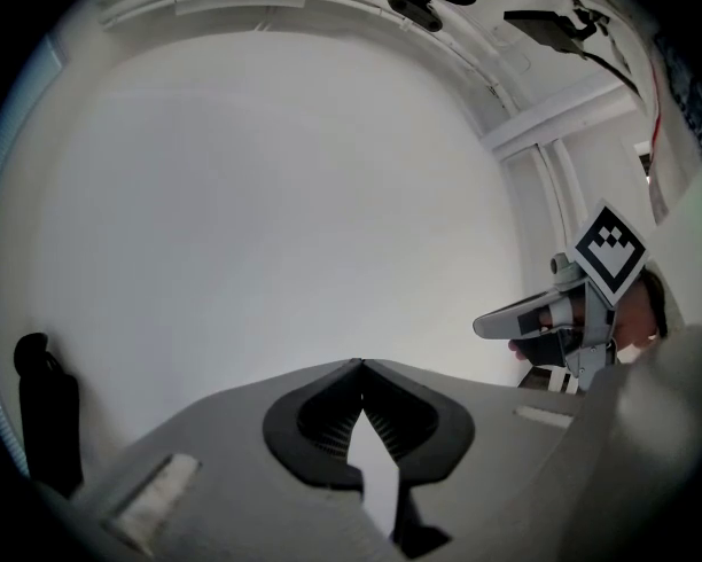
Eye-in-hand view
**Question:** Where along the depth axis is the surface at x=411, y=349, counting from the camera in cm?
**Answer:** 55.3 centimetres

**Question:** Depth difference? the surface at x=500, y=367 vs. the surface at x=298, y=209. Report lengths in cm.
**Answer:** 34.6 centimetres

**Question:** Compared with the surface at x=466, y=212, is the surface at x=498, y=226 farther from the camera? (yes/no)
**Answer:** yes

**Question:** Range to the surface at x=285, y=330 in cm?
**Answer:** 42.6 centimetres

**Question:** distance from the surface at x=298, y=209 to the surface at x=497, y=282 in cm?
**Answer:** 101.8 centimetres

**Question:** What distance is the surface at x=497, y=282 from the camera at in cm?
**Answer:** 77.3 centimetres

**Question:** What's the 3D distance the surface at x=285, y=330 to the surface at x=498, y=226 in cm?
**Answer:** 121.1 centimetres

